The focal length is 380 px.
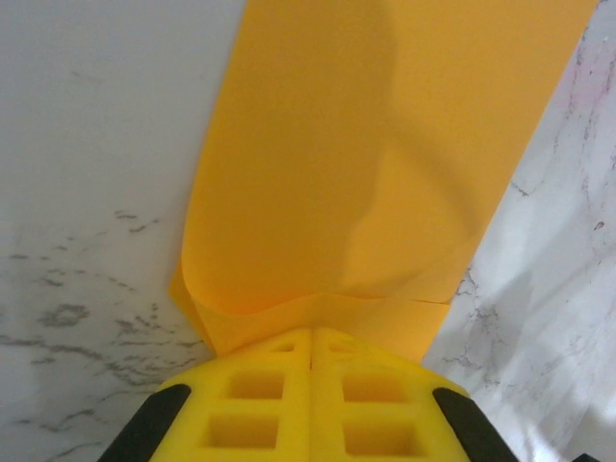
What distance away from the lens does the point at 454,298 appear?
133mm

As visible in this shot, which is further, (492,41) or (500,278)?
(500,278)

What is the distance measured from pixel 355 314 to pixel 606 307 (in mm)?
334

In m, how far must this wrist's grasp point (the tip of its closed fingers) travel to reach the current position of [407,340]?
0.042

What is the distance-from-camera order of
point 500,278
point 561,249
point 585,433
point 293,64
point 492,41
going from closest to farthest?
1. point 293,64
2. point 492,41
3. point 500,278
4. point 561,249
5. point 585,433

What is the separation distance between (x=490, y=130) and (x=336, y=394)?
8.6cm

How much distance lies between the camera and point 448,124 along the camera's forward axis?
9.4 cm

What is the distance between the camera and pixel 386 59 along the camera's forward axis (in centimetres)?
7.4

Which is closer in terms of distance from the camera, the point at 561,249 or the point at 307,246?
the point at 307,246

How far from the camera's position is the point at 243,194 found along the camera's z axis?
0.218ft

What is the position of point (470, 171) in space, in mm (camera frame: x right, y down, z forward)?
(47, -17, 108)

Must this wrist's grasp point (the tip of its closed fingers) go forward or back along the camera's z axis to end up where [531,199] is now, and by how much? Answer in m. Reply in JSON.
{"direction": "forward", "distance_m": 0.047}

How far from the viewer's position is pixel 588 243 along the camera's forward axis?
0.214 meters

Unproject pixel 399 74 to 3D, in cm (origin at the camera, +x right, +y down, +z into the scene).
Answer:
(1.9, -3.2, 7.8)

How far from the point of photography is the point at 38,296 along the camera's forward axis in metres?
0.053

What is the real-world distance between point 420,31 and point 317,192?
0.040 meters

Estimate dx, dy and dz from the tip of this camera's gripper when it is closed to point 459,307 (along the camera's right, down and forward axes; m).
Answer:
(0.055, -0.001, 0.043)

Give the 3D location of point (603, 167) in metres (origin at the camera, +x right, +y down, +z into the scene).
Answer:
(0.143, -0.030, 0.180)

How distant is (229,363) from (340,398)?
0.89 inches

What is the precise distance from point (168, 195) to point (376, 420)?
47 millimetres

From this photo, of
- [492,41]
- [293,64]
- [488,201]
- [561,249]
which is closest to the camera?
[293,64]

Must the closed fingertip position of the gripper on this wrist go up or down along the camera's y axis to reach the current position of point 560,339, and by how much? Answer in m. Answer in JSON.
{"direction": "down", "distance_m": 0.047}

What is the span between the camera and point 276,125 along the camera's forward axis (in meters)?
0.065

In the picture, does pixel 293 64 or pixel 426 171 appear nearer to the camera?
pixel 293 64

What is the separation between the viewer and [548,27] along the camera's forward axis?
0.348ft

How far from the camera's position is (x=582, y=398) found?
0.444 metres
